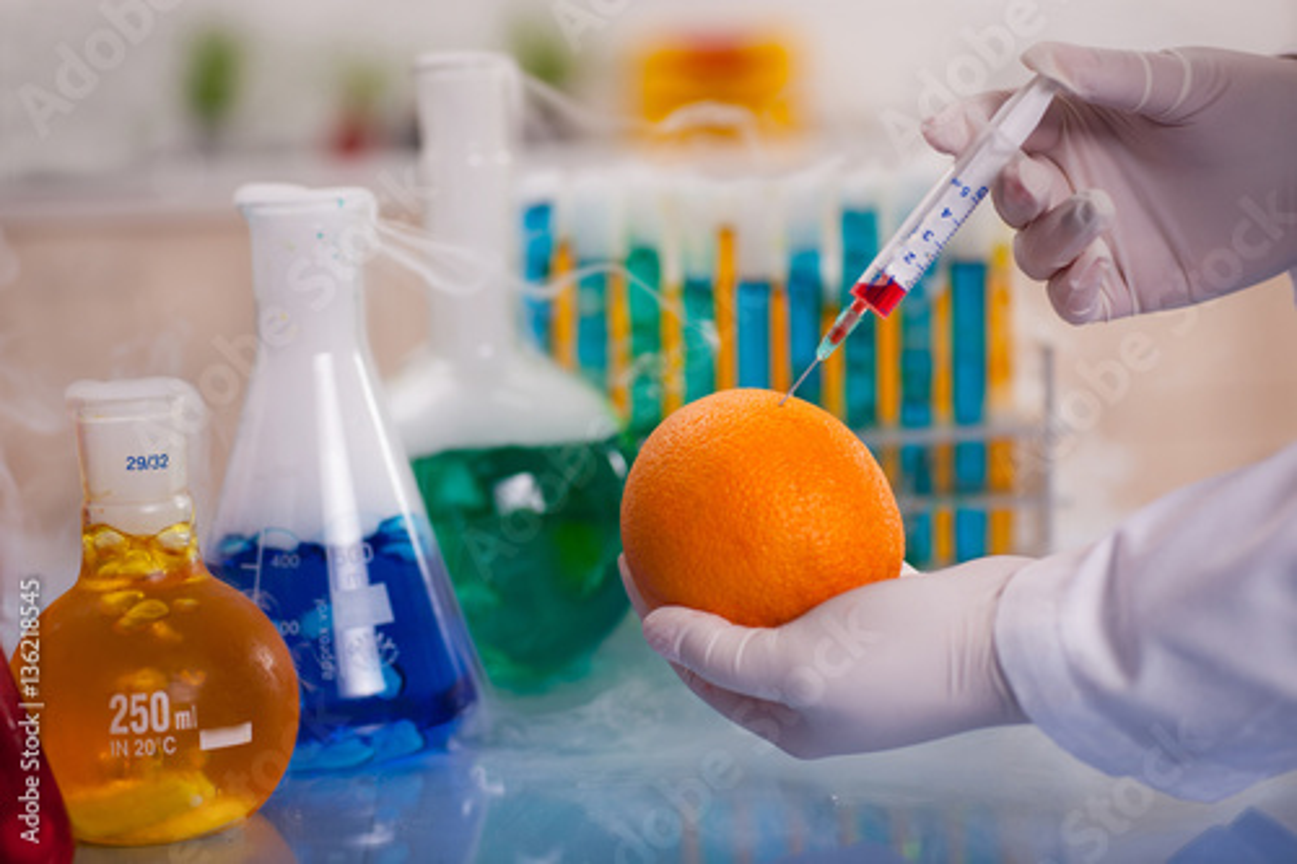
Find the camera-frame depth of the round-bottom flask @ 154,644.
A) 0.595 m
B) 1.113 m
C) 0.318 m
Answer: A) 0.595 m
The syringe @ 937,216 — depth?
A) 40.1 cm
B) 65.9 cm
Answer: B) 65.9 cm
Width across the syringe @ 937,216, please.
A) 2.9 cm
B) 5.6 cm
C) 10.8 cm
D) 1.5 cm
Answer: D) 1.5 cm
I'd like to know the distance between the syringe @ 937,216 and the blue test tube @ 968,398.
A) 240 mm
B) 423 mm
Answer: A) 240 mm
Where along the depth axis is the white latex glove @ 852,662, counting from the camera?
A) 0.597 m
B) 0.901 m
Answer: A) 0.597 m
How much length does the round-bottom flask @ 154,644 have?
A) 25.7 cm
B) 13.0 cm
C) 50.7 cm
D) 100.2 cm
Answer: B) 13.0 cm
